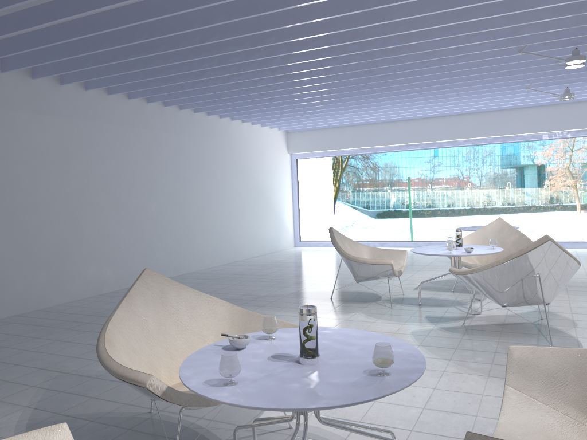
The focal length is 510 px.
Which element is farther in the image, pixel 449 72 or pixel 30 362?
pixel 449 72

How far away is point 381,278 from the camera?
194 inches

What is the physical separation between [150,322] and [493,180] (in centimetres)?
967

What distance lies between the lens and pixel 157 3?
12.3 feet

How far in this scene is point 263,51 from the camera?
16.3ft

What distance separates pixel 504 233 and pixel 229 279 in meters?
3.52

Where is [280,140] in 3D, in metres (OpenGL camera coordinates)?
(-0.28, 1.64, -10.48)

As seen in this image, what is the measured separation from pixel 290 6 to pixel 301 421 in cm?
279

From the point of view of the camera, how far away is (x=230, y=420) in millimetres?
2508

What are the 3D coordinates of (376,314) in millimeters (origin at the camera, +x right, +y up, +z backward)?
(742, -850, -4553)

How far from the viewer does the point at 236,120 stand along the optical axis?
29.6 ft

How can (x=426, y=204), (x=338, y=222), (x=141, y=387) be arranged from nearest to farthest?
(x=141, y=387) → (x=426, y=204) → (x=338, y=222)

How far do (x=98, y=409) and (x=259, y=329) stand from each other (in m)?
0.99

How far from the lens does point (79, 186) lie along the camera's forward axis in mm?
5950

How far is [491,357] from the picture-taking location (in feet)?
10.8

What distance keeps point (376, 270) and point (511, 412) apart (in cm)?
302

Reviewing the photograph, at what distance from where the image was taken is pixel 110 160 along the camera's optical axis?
638cm

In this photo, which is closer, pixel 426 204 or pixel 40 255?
pixel 40 255

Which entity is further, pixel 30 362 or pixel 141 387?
pixel 30 362

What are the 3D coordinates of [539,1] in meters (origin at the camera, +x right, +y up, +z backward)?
(1.88, 1.67, -3.89)

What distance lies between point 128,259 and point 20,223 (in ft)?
5.20

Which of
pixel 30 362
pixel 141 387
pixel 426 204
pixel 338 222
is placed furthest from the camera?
pixel 338 222

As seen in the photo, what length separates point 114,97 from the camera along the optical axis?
6451 mm
